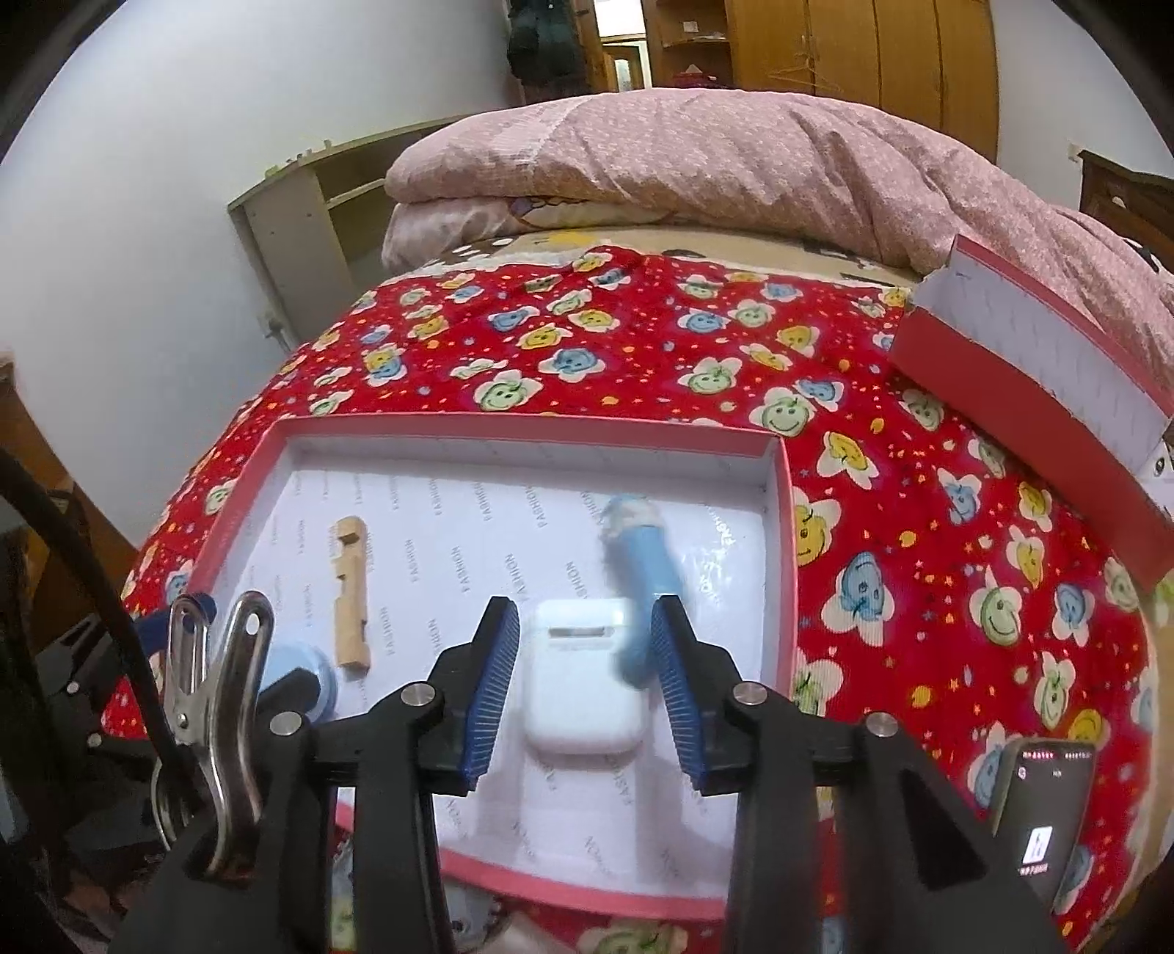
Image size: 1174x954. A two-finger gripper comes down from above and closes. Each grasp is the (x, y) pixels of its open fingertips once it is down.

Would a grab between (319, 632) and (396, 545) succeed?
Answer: No

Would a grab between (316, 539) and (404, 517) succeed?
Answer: Yes

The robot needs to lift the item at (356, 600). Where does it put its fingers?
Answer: [[328, 600], [386, 583]]

